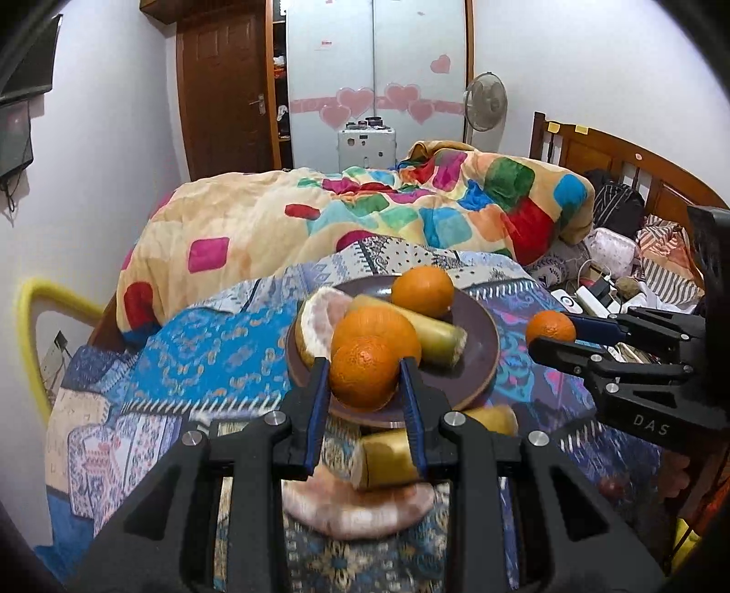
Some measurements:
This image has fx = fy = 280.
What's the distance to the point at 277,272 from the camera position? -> That's 18.7 inches.
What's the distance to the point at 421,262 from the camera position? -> That's 18.0 inches.
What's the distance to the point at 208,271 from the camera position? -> That's 18.7 inches.
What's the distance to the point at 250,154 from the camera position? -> That's 84.4 inches.
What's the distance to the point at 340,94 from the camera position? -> That's 62.6 inches.
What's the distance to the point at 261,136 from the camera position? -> That's 81.7 inches.
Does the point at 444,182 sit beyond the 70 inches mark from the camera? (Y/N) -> N.
